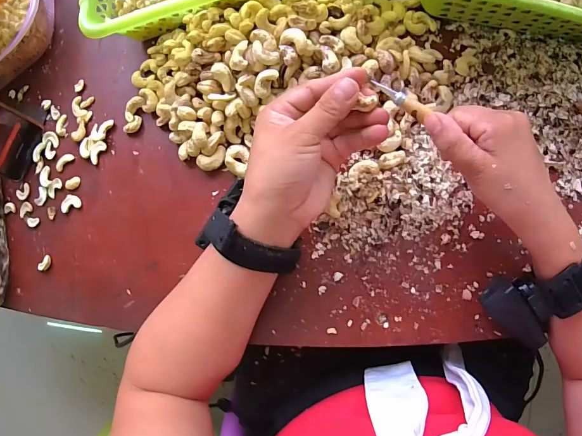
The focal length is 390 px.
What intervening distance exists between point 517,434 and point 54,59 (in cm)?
62.8

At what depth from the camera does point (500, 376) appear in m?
0.388

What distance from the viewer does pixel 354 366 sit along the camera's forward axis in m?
0.370

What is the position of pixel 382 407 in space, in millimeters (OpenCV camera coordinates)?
(67, 142, 261)

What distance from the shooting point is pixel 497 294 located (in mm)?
267

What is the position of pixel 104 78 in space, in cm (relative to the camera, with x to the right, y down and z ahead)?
(-21.6, -15.8, 39.1)

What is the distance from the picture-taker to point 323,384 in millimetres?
380

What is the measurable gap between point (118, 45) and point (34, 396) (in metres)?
1.078

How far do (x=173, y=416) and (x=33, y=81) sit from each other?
445mm

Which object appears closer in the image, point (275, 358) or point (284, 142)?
point (284, 142)

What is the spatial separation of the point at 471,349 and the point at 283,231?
280 millimetres

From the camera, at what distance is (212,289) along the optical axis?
273 millimetres

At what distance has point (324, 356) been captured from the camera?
37.9cm

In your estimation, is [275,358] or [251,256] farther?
[275,358]

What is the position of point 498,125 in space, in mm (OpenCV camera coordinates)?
(129, -57, 214)

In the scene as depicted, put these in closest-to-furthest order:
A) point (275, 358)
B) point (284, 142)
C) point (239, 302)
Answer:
point (284, 142) < point (239, 302) < point (275, 358)

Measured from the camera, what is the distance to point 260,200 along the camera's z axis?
25.2 cm

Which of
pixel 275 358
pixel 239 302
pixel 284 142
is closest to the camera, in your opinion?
pixel 284 142

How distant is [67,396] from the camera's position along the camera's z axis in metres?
0.916

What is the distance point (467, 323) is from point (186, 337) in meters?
0.232

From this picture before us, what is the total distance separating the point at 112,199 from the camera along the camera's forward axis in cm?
37.5

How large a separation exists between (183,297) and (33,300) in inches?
9.58
